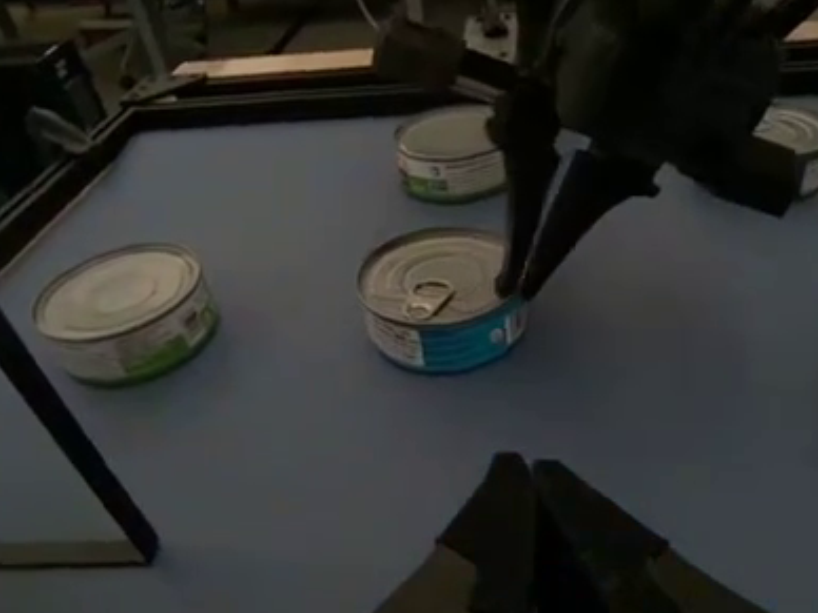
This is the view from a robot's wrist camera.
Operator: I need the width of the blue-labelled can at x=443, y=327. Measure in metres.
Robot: 0.064 m
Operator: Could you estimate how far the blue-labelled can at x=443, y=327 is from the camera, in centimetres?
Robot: 31.3 cm
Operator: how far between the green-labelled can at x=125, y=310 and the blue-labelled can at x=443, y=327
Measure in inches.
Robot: 6.4 in
